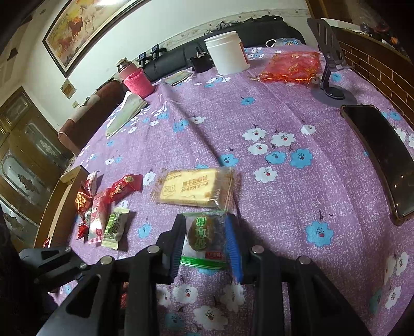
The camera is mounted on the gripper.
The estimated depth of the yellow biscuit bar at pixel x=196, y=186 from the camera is 5.8 inches.
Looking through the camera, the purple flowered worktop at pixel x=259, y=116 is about 7.5 inches away.
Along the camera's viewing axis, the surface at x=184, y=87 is 14.9 inches out.
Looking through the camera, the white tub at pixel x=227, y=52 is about 10.7 inches away.
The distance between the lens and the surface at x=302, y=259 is 2.5 inches.
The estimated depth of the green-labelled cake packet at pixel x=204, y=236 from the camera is 4.6 inches.
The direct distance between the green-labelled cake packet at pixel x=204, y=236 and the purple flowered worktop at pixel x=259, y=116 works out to 6.4 inches.
